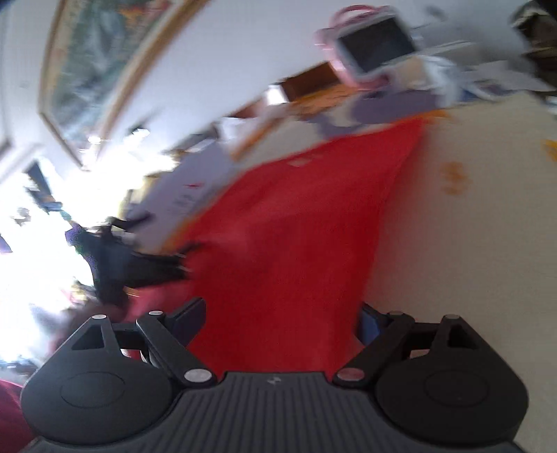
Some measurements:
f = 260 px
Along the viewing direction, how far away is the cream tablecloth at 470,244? about 134 mm
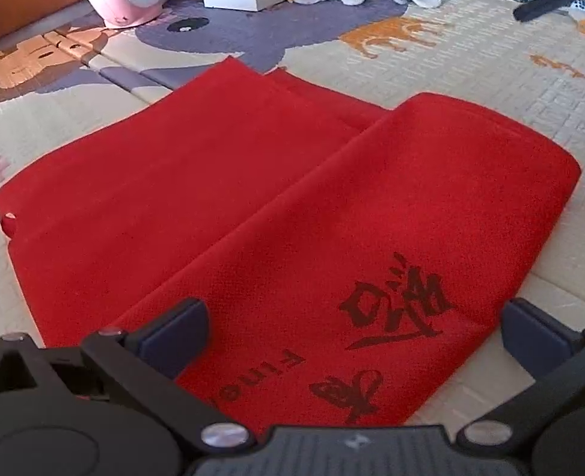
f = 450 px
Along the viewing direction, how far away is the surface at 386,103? about 264 mm
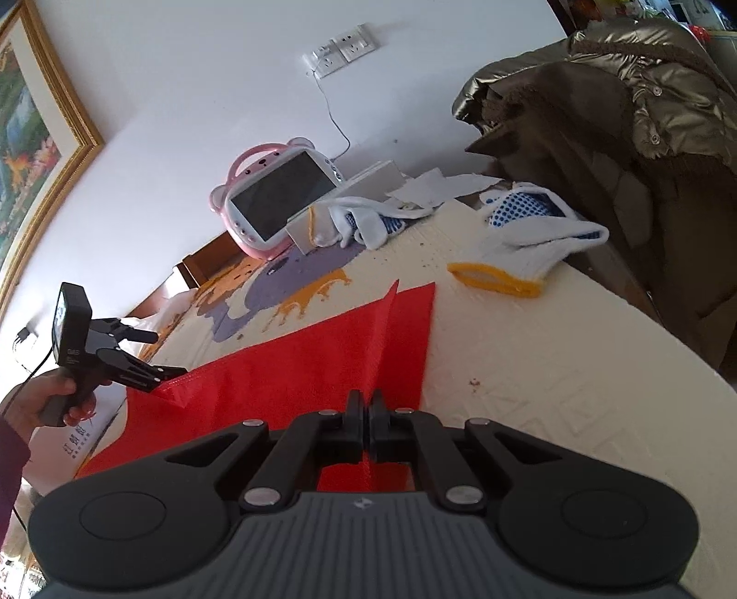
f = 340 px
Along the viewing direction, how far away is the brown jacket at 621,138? about 308 mm
